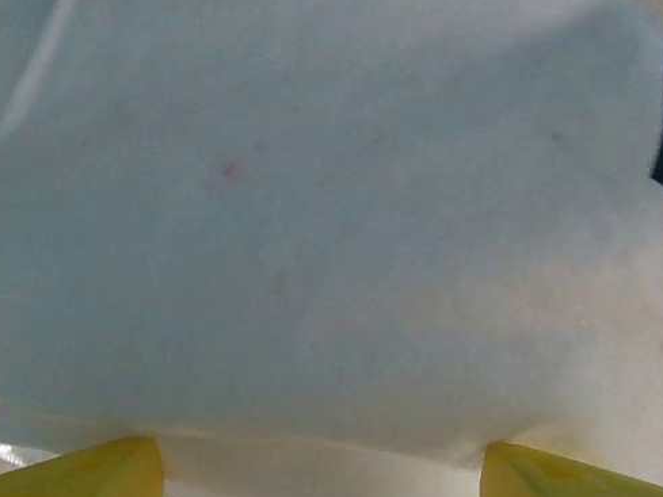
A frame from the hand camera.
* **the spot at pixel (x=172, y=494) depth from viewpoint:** 0.10 metres
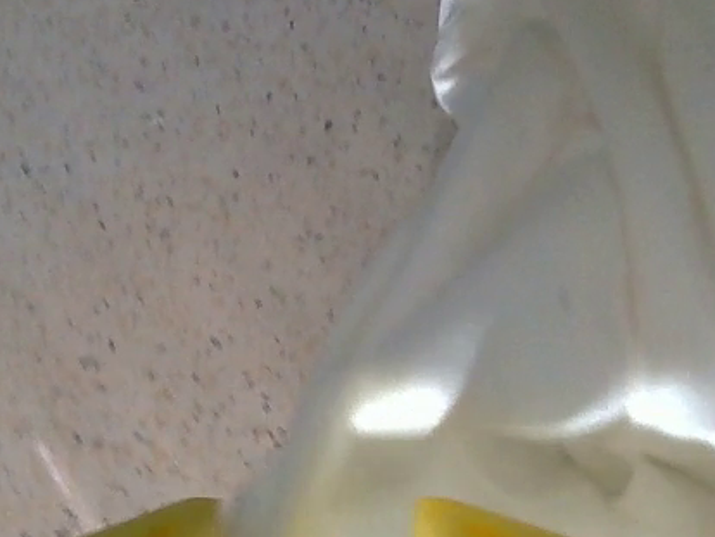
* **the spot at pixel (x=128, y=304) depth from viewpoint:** 0.24 metres
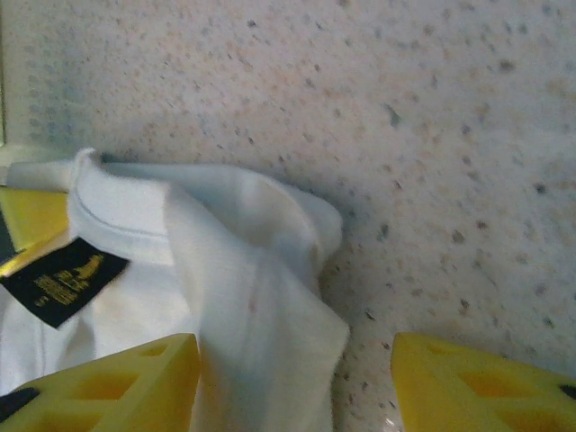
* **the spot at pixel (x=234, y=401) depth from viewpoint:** 0.09 metres
